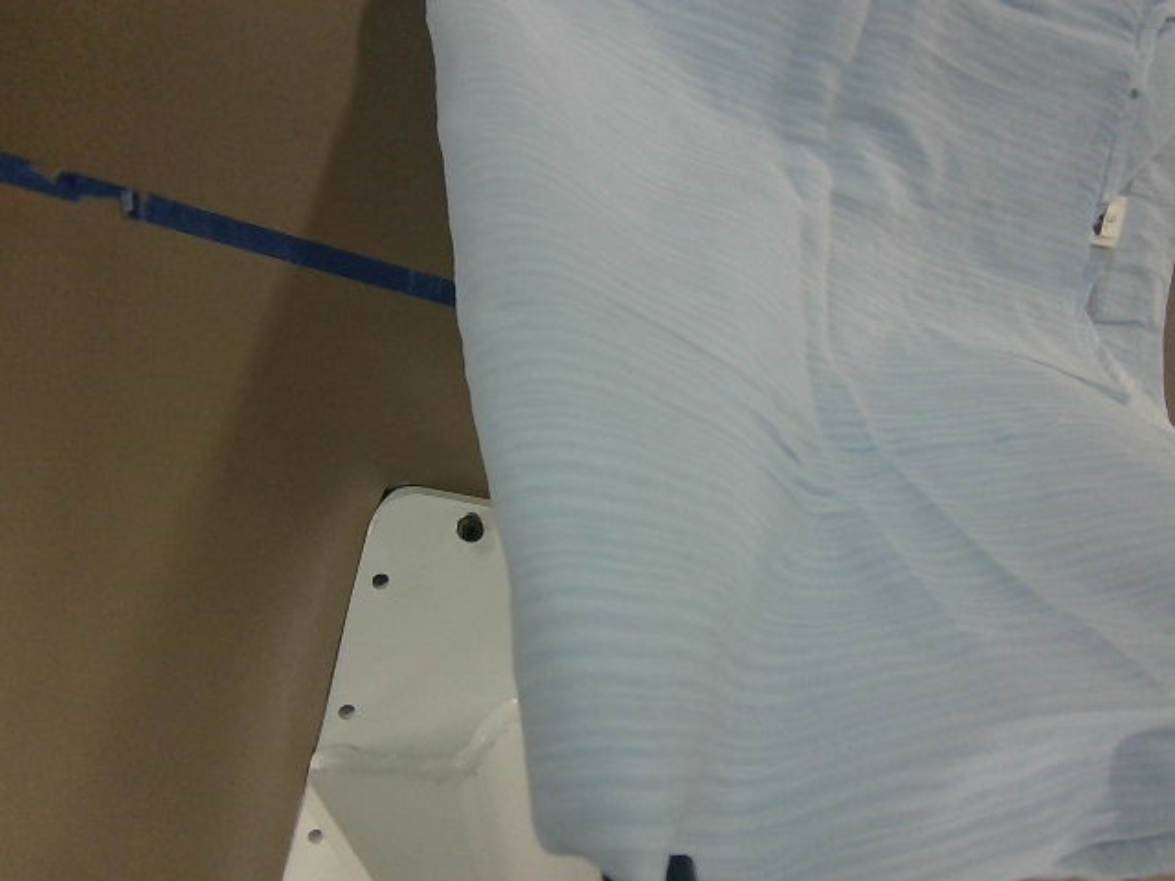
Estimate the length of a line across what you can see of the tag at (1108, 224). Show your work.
True size: about 2.3 cm
Opposite edges: (1104, 247), (1113, 200)
Size in pixels = sqrt((1113 - 1104)^2 + (247 - 200)^2) = 48 px
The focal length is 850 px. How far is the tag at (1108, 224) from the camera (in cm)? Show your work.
Depth = focal length * true size / size in pixels = 850 * 2.3 / 48 = 40.7 cm
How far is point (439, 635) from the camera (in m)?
0.372
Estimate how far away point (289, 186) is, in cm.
32.1
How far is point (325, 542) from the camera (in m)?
0.353
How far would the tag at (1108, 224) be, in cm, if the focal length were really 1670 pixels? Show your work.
Depth = focal length * true size / size in pixels = 1670 * 2.3 / 48 = 80.0 cm
